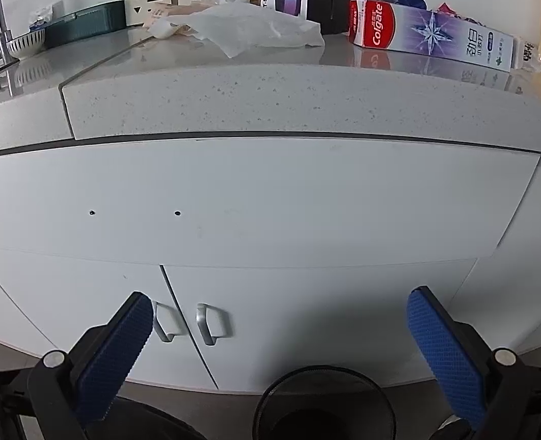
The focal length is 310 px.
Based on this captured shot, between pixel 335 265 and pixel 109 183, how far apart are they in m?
0.24

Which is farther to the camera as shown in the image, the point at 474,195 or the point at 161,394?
the point at 161,394

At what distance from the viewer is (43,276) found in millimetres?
393

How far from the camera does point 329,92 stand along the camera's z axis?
196 mm

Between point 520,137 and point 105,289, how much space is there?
1.730 feet

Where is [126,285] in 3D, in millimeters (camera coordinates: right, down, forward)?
(-195, 90, 390)

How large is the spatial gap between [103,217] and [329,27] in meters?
0.32

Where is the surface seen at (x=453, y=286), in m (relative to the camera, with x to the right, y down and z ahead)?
(0.262, 0.100, 0.392)

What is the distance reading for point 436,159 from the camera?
232 mm

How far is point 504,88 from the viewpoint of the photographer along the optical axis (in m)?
0.19

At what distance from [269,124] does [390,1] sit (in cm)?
33.3

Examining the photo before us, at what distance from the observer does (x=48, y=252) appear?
0.33 metres

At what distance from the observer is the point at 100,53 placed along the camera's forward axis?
0.946 feet

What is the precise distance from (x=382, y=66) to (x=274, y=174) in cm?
11.8

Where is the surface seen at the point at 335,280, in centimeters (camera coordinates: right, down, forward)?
(7.8, 7.3, 36.9)

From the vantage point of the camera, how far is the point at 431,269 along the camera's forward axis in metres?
0.36

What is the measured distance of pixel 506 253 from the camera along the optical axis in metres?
0.35

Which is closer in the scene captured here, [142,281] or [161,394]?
[142,281]

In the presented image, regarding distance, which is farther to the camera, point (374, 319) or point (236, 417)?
point (236, 417)

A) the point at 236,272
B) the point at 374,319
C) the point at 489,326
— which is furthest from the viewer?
the point at 489,326

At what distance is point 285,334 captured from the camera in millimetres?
463

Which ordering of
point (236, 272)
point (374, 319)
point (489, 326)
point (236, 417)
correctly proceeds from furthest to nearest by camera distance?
point (236, 417), point (489, 326), point (374, 319), point (236, 272)

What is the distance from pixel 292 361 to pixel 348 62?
0.50m
